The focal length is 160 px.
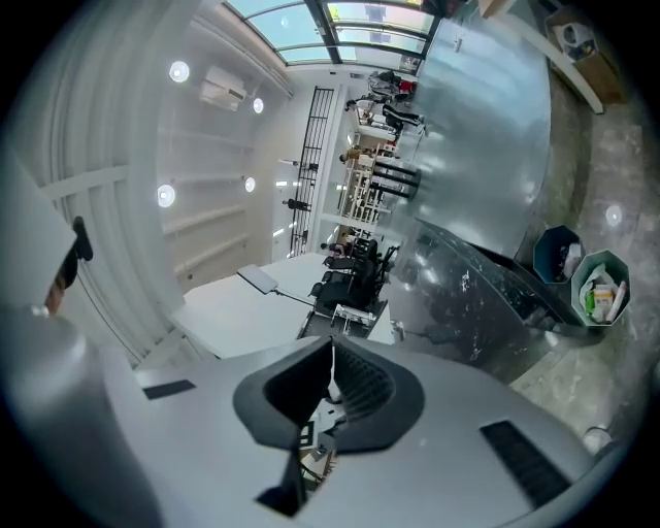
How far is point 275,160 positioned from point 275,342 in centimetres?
612.7

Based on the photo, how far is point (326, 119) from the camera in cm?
436.4

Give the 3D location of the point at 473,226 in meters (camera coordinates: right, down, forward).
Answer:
(1.096, -0.259, 0.923)

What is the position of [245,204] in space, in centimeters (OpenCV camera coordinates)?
(-343.5, -227.0, 569.6)

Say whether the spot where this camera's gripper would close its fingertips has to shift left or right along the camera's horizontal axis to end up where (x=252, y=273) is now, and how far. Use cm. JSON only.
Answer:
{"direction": "left", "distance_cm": 87.2}

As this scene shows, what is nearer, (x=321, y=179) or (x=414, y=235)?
(x=414, y=235)

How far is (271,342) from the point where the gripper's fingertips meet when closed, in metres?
1.851

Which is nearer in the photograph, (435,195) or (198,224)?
(435,195)

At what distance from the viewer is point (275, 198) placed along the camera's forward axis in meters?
5.842

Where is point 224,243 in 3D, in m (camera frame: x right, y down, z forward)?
(-4.126, -0.640, 5.364)

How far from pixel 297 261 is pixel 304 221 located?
2.532 metres

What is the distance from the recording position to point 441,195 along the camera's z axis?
1499 millimetres

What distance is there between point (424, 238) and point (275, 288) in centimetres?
160.6

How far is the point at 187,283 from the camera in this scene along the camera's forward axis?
4.148 m

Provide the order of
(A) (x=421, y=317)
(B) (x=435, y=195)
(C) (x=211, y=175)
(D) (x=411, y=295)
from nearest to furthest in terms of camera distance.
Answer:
(A) (x=421, y=317)
(D) (x=411, y=295)
(B) (x=435, y=195)
(C) (x=211, y=175)

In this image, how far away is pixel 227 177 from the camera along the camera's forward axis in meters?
4.588

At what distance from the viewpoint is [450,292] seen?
23.2cm

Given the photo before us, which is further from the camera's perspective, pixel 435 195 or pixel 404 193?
pixel 404 193

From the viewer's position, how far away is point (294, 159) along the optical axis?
522.2 centimetres

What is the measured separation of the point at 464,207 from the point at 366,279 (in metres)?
1.463

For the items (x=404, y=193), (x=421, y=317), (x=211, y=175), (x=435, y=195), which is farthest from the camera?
(x=211, y=175)

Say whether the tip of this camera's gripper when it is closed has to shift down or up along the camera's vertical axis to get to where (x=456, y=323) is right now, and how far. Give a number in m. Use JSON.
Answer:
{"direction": "down", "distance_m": 0.045}

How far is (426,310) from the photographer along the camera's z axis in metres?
0.295

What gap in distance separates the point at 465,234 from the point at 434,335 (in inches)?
48.64

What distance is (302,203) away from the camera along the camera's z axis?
598.2cm

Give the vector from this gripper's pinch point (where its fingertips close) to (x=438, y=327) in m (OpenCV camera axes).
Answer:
(0.202, 0.068, 0.127)

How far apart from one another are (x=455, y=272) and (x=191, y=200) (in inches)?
239.64
